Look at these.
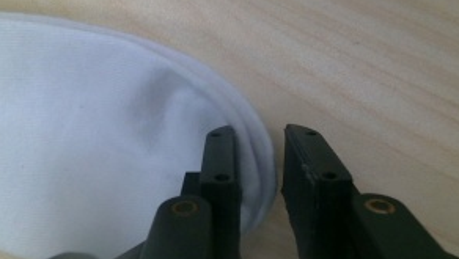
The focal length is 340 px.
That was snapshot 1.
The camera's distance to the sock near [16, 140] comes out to 11.8 cm.
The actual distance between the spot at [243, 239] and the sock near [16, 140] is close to 8.8 cm.
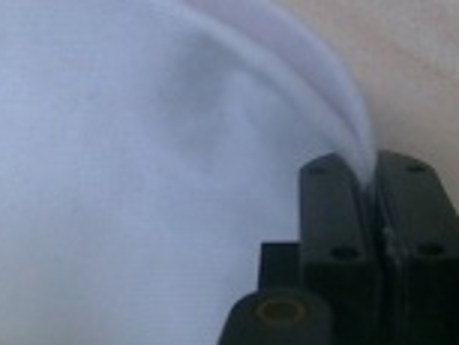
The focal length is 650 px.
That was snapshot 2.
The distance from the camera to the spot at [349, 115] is 11.6 cm.
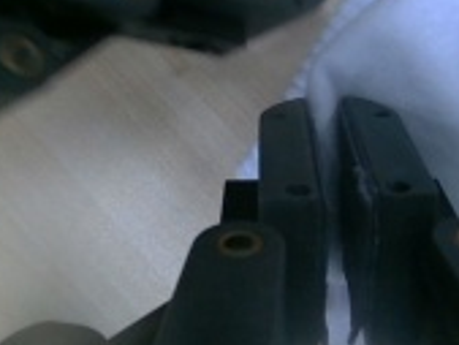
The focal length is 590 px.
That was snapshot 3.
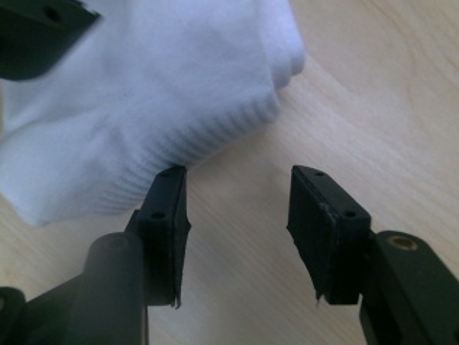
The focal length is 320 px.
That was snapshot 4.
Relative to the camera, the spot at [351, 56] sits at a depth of 12.4 cm.
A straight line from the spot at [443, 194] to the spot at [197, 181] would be 9.6 cm long.
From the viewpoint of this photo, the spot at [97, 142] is 10.0 cm away.
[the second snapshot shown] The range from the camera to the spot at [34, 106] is 13.6 cm.
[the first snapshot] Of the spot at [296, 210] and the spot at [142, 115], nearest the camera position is the spot at [296, 210].
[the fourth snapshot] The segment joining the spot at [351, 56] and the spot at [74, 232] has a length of 13.8 cm.
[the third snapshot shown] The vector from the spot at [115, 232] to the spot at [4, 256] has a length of 3.7 cm.
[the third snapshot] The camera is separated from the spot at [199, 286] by 6.3 cm.
